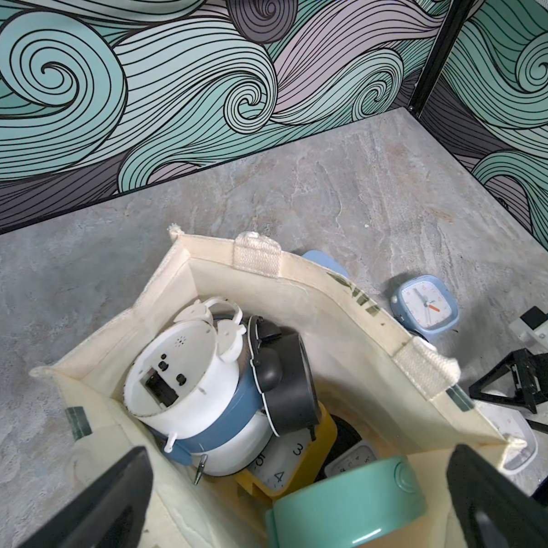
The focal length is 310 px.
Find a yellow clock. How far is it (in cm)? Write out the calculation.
Pixel: (286, 466)
Edge pixels: (248, 492), (336, 427)
Apparent span = √((336 − 248)² + (492 − 427)²) = 109 px
True span ≈ 10.7 cm
Distance = focal length × true span ÷ apparent span = 310 × 10.7 ÷ 109 = 30.4 cm
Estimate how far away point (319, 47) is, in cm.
58.0
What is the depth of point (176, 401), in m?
0.23
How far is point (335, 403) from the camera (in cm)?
36.0
